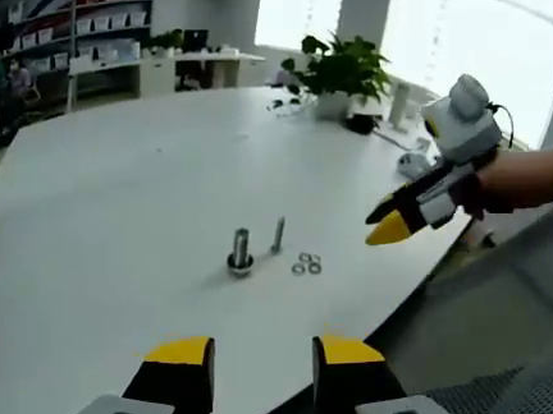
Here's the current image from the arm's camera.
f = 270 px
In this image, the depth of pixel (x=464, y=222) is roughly 55.9 cm.
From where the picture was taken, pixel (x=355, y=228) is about 47.2 cm away.
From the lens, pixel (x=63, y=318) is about 23.6 cm away.
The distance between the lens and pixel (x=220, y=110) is 91.8 cm.
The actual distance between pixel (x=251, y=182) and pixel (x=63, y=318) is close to 41.9 cm.
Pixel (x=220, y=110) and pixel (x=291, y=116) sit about 25.6 cm from each other.
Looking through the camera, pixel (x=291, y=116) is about 96.1 cm away.
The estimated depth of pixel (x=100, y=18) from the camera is 319.0 cm.
